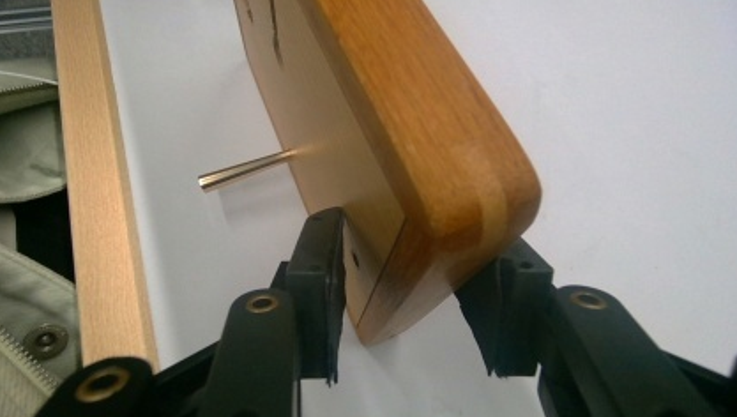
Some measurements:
Using depth, how far is the spot at pixel (271, 333) from the thin metal pin seen at (244, 168)? Give it in mm. Format: JSON
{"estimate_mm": 133}
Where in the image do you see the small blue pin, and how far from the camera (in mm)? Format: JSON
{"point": null, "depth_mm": null}
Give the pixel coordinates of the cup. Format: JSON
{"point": null}
